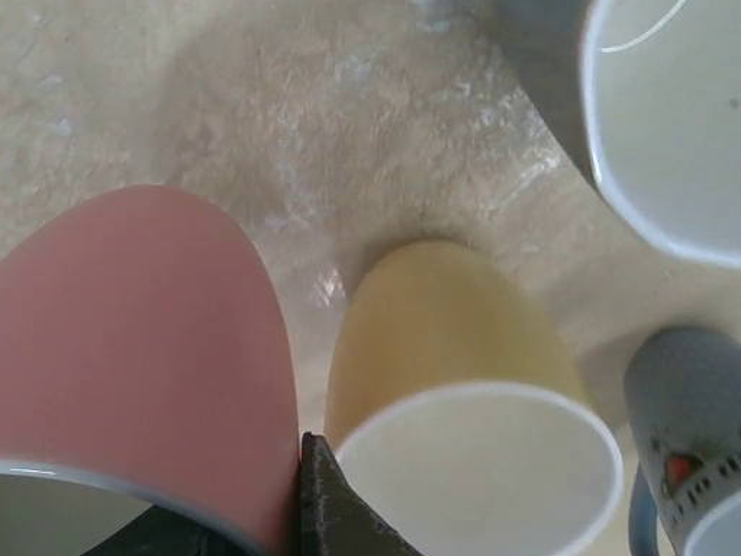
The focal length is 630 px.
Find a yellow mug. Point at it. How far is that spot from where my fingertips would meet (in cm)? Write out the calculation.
Where the fingertips would meet: at (276, 442), depth ≈ 14.8 cm
Yellow mug: at (490, 472), depth ≈ 18.5 cm
Ahead = object depth − fingertip depth = 18.5 − 14.8 = 3.7 cm
Right of the fingertips ≈ 6.2 cm
Down from the fingertips ≈ 1.5 cm
Total distance = √(ahead² + right² + down²) = √(3.7² + 6.2² + 1.5²) = 7.4 cm
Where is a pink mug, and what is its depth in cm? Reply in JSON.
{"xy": [89, 402], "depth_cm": 8.9}
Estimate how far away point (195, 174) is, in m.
0.228
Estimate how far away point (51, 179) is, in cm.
23.1
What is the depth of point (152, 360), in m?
0.101
